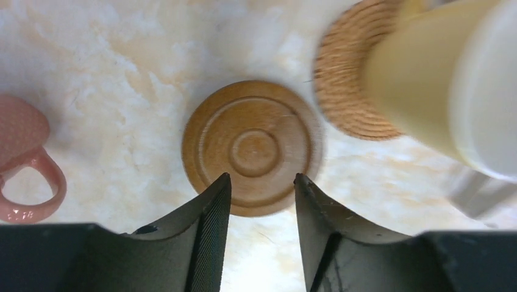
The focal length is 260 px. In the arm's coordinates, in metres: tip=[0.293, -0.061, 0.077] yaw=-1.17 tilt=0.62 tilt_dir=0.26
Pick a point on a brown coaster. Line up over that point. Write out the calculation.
Brown coaster: at (253, 135)
Spot straight below the gripper: (255, 151)
Gap right in the image ≈ -0.001 m
Gap up in the image ≈ 0.013 m
Image right, in the arm's axes = (cos(yaw), sin(yaw)) = (cos(-1.17), sin(-1.17)) = (0.390, -0.921)
Image up, in the arm's axes = (-sin(yaw), cos(yaw)) = (0.921, 0.390)
Move = gap right × image right + gap up × image up = -0.001 × (0.390, -0.921) + 0.013 × (0.921, 0.390) = (0.012, 0.006) m
New position = tip + move = (0.293, -0.061) + (0.012, 0.006) = (0.305, -0.055) m
Length of the move = √(0.012² + 0.006²) = 0.013 m
Lined up before the move (within 0.02 m)? 0.013 < 0.02, so yes
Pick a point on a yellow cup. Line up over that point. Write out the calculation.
Yellow cup: at (440, 80)
Spot straight below the gripper: (255, 151)
Gap right in the image ≈ 0.066 m
Gap up in the image ≈ 0.057 m
Image right, in the arm's axes = (cos(yaw), sin(yaw)) = (cos(-1.17), sin(-1.17)) = (0.390, -0.921)
Image up, in the arm's axes = (-sin(yaw), cos(yaw)) = (0.921, 0.390)
Move = gap right × image right + gap up × image up = 0.066 × (0.390, -0.921) + 0.057 × (0.921, 0.390) = (0.078, -0.039) m
New position = tip + move = (0.293, -0.061) + (0.078, -0.039) = (0.371, -0.100) m
Length of the move = √(0.078² + (-0.039)²) = 0.087 m
Lined up before the move (within 0.02 m)? 0.087 ≥ 0.02, so no
